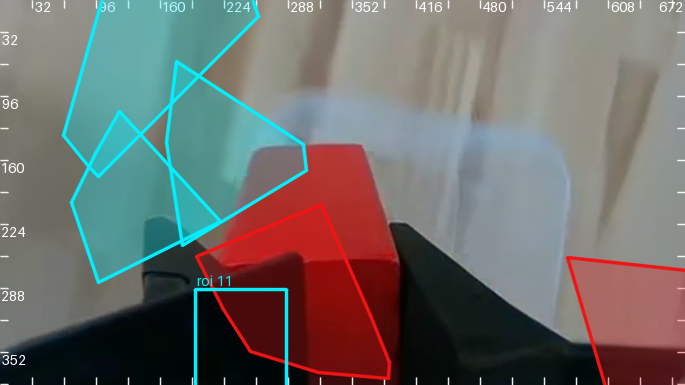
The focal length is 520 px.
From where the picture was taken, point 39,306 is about 0.247 metres away.
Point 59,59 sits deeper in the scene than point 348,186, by 0.126 metres.
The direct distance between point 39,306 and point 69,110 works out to 0.096 metres.
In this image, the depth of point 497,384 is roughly 0.051 metres.
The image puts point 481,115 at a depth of 0.303 metres.
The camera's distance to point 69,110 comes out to 0.244 metres.
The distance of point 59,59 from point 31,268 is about 0.102 metres.
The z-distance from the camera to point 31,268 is 0.245 metres.
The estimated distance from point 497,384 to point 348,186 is 0.068 metres.
